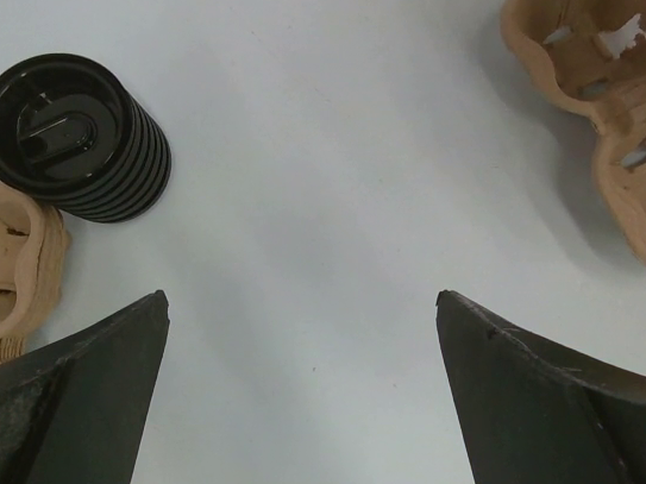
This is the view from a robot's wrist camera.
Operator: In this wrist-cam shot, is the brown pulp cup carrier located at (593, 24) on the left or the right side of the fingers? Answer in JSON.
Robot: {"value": "right"}
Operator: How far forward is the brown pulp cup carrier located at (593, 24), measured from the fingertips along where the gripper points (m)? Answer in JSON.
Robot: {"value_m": 0.243}
